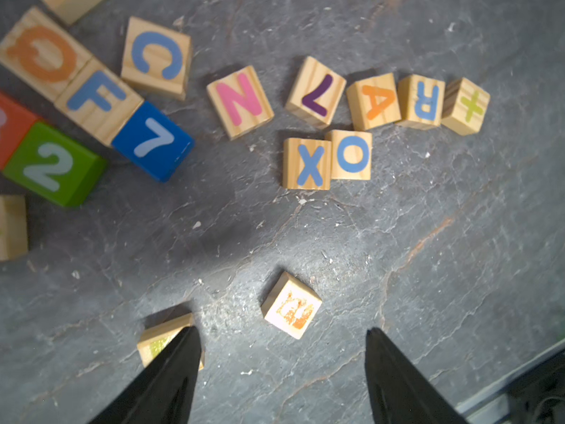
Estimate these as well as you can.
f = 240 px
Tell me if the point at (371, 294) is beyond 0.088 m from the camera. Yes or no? Yes
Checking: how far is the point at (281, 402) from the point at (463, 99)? 0.251 m
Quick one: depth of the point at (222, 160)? 0.152 m
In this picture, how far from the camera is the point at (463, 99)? 0.179 m
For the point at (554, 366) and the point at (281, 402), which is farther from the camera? The point at (554, 366)
